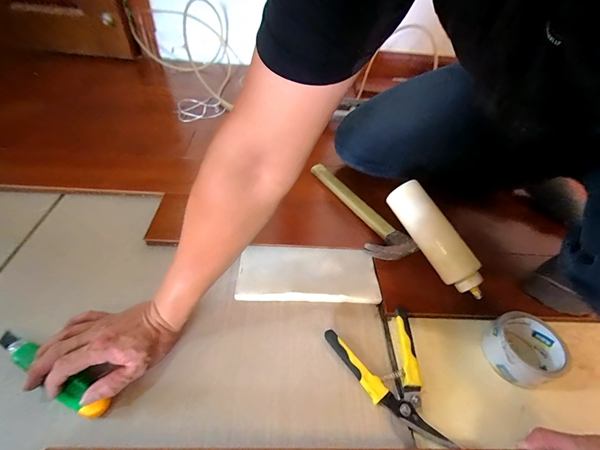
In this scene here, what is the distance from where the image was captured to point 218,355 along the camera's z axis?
0.404 m

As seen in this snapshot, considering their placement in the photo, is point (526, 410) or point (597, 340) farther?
point (597, 340)

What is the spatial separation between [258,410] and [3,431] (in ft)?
0.946

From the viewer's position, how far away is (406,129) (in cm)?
58.4

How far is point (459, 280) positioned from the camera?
1.501 ft

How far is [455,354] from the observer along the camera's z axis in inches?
17.40

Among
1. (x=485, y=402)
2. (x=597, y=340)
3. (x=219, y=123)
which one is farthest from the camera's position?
(x=219, y=123)

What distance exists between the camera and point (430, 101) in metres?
0.561

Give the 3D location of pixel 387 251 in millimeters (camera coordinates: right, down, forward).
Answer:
(151, 46, 504)

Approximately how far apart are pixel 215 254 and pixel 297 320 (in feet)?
0.589

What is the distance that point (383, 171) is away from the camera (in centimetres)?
61.4

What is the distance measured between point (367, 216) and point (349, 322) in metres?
0.213

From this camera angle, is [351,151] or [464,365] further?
[351,151]

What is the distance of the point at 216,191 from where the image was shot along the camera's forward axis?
1.006 ft

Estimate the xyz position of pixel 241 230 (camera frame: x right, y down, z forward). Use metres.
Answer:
(-0.068, 0.007, 0.338)

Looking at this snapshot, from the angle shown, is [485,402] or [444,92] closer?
[485,402]

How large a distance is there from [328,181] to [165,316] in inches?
15.47

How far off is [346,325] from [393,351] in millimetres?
75

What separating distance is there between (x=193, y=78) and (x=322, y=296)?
966mm

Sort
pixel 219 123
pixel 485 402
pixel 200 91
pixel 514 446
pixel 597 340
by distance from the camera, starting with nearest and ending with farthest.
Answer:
pixel 514 446, pixel 485 402, pixel 597 340, pixel 219 123, pixel 200 91

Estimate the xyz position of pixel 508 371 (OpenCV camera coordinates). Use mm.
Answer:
(287, 201, 402)

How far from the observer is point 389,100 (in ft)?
1.807

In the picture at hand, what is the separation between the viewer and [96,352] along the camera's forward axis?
1.107 ft
